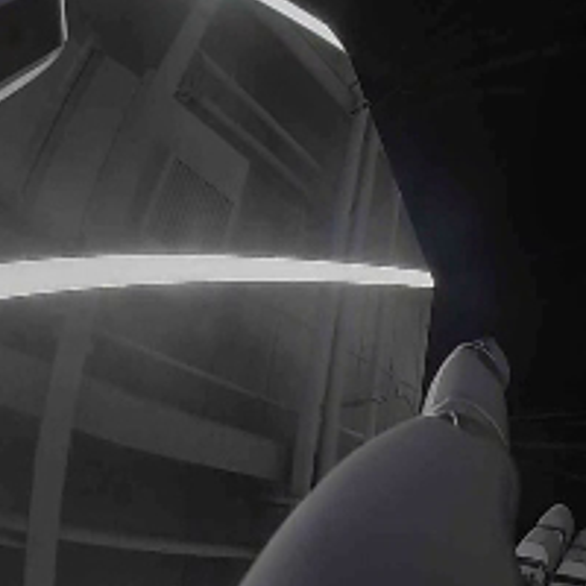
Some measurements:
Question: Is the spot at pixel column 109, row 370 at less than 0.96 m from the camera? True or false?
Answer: false

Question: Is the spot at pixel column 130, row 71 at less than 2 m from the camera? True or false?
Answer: false

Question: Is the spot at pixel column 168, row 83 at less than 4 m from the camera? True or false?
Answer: true

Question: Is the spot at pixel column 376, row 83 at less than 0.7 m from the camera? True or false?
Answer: false

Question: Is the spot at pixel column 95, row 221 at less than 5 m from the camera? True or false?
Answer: true

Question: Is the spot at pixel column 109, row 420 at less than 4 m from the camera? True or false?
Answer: true

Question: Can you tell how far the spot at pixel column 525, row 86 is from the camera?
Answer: 1.06 m

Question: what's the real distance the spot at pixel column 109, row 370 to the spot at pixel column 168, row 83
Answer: 1.35 m

